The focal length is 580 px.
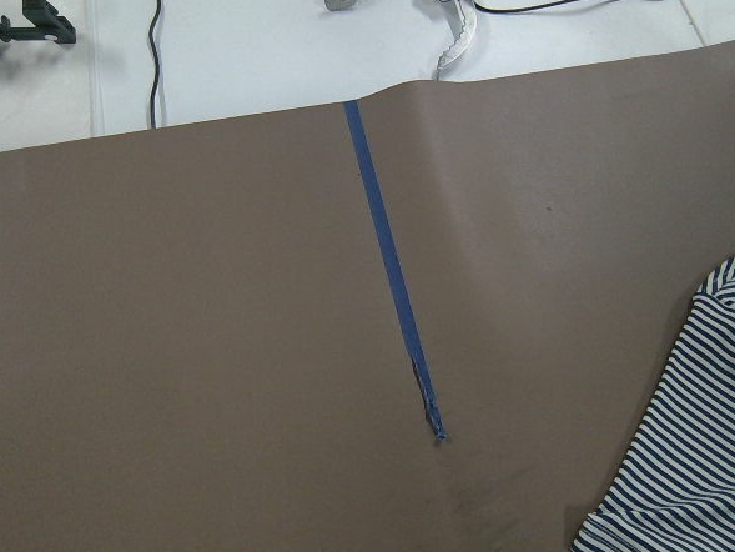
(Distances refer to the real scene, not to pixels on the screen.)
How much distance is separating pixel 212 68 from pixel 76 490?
39.8 centimetres

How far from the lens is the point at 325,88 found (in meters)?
0.565

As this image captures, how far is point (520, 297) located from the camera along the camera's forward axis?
39.0 centimetres

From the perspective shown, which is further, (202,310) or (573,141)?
(573,141)

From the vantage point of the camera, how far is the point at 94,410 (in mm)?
348

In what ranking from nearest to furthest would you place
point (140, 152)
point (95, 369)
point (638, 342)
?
point (95, 369) < point (638, 342) < point (140, 152)

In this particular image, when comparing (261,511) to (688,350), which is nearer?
(261,511)

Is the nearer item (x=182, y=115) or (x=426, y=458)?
(x=426, y=458)

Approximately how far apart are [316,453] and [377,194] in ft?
0.592

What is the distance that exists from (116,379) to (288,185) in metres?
0.169

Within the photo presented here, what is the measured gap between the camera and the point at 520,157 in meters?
0.430

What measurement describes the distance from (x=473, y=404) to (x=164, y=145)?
0.278 metres

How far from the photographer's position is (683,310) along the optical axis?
1.299 feet

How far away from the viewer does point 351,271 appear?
0.389 meters

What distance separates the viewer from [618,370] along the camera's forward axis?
14.84 inches

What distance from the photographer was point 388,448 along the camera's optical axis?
350 millimetres

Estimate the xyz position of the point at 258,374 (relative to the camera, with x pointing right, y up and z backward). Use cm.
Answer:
(-6.8, -6.1, -36.2)

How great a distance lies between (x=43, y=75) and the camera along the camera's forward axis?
54.6cm

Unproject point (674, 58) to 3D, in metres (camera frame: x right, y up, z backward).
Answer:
(0.250, 0.178, -0.472)

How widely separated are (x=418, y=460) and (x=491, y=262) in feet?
0.461

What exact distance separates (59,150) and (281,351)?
0.214 m

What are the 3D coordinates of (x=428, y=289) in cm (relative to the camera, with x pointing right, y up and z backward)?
(4.1, -0.9, -38.8)

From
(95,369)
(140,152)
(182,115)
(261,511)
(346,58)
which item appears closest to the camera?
(261,511)
